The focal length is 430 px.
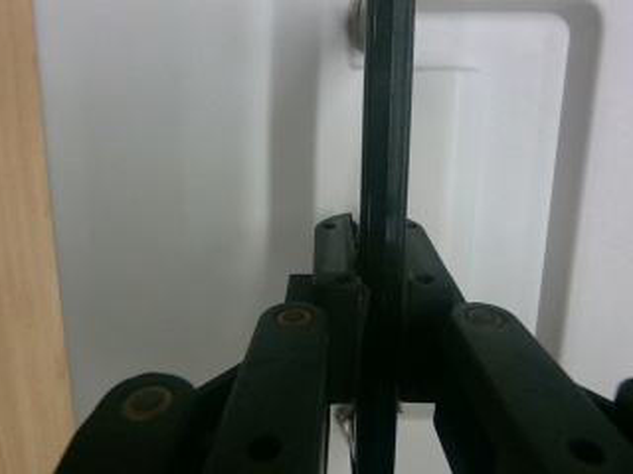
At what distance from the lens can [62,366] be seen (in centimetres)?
30.6

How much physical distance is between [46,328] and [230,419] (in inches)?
12.04

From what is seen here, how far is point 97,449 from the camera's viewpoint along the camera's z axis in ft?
0.166

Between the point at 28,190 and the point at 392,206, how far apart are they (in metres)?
0.283

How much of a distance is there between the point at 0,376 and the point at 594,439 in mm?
371

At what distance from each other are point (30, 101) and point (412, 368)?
11.52 inches

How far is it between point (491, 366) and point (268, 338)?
0.034 m

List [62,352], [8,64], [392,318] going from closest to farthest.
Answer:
1. [392,318]
2. [8,64]
3. [62,352]

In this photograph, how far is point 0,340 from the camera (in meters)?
0.300

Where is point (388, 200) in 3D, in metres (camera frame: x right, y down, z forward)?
(0.014, -0.007, 0.080)

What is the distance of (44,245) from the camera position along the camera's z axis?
11.30 inches

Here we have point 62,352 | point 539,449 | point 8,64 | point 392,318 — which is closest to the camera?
point 539,449

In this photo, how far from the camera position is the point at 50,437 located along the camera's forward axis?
31.8 centimetres

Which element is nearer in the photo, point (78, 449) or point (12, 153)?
point (78, 449)

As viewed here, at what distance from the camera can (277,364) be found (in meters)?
0.063

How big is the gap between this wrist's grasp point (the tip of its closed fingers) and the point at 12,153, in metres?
0.268

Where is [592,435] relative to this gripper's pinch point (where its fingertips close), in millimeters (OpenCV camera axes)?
(20, 15, -65)

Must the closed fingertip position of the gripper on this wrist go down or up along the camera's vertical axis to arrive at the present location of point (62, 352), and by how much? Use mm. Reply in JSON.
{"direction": "down", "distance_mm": 74}

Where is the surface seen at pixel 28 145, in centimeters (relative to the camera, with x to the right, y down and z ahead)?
(-18.2, -5.8, 27.4)

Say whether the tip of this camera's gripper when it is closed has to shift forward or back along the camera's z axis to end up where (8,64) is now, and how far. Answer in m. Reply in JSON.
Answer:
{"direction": "forward", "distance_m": 0.151}

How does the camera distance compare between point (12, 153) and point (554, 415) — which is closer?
point (554, 415)

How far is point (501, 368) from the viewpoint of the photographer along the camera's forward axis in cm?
6.0

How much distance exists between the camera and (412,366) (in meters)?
0.081

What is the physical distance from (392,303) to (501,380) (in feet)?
0.089

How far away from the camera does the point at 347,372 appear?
0.260ft

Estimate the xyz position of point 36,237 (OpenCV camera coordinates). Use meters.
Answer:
(-0.185, 0.001, 0.286)
